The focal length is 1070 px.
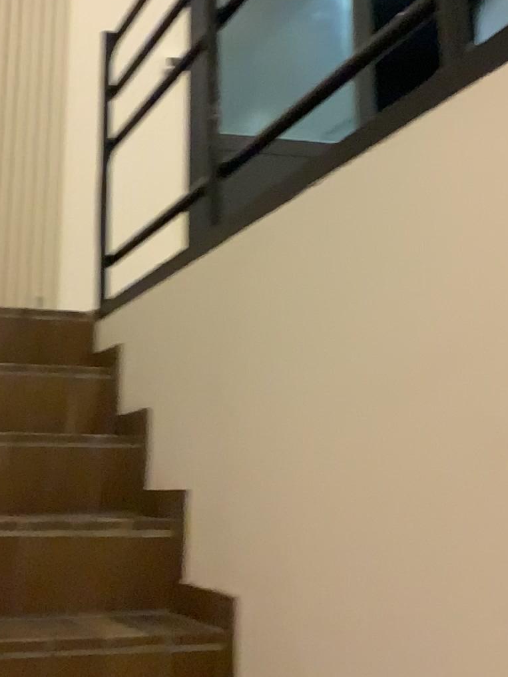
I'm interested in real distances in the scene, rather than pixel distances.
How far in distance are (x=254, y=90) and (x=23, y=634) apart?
3.11 m

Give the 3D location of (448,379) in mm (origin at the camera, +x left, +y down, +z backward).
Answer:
(-244, 51, -1362)

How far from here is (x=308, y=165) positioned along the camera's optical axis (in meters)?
1.75

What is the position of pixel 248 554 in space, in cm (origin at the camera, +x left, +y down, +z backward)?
(1, 37, -188)

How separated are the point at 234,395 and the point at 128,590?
52cm

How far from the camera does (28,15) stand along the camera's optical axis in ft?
14.2

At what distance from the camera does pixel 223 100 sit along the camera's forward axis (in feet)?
14.7

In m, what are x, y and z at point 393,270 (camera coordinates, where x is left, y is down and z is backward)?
(-0.20, -0.10, -1.50)

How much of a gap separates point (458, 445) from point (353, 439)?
257 mm

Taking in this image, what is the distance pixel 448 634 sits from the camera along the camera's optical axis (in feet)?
4.35

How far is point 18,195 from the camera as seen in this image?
4182 millimetres

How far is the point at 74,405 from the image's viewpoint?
2669 mm

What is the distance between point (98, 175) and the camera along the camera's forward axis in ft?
10.4

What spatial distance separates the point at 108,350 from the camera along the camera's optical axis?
2.92 m

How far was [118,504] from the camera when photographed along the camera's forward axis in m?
2.45
